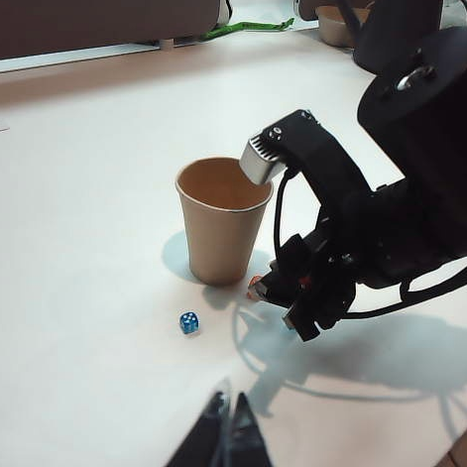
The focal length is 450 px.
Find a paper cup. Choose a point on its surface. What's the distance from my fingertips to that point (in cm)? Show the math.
Where the fingertips would meet: pixel (228, 410), depth ≈ 9.5 cm
Paper cup: pixel (234, 224), depth ≈ 33.7 cm
Forward = object depth − fingertip depth = 33.7 − 9.5 = 24.2 cm
Right of the fingertips ≈ -1.9 cm
Down from the fingertips ≈ -4.2 cm
Total distance = √(forward² + right² + down²) = √(24.2² + (-1.9)² + (-4.2)²) = 24.6 cm
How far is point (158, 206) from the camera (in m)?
0.461
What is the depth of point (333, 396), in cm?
32.9
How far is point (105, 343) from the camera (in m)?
0.335
